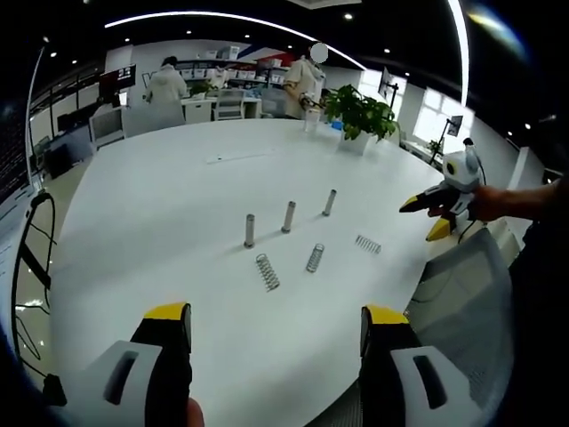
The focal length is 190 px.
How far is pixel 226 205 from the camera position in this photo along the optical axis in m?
0.362

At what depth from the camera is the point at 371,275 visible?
0.915ft

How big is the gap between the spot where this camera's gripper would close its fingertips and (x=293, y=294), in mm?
129

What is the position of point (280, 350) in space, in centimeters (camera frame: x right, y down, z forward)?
(0.1, 14.5, 17.7)

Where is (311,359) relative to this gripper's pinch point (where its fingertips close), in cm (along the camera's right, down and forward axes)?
(3.3, 10.0, 5.5)

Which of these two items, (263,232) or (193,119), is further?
(193,119)

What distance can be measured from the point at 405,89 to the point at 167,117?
6.073 meters

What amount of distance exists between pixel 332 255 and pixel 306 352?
0.546 ft

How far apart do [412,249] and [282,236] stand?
0.300 metres

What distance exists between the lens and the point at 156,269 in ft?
0.736

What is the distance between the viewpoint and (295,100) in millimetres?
1503

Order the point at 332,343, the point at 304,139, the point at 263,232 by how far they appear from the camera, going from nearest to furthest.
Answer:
the point at 332,343, the point at 263,232, the point at 304,139

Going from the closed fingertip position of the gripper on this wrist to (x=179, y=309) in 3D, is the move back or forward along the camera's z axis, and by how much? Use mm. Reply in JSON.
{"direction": "back", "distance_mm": 32}

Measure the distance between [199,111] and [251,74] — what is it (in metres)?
3.488

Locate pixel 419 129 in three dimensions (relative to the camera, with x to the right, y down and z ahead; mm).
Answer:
(3931, -2597, 3707)

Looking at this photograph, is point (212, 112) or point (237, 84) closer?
point (212, 112)

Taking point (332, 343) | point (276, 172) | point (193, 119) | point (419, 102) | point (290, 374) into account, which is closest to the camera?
point (290, 374)

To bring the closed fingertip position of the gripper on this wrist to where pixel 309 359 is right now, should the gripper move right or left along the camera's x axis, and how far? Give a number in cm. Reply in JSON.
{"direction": "right", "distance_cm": 3.1}

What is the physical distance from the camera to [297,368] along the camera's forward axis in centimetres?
16.1

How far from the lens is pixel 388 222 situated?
1.343ft

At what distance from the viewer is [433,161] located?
2.131 m

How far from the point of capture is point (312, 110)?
0.914 metres

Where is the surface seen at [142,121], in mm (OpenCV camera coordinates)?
(-848, -621, 806)

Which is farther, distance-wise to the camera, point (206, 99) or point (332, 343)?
point (206, 99)

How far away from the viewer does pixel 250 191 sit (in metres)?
0.414

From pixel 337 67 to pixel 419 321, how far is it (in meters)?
7.502

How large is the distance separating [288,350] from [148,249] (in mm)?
253
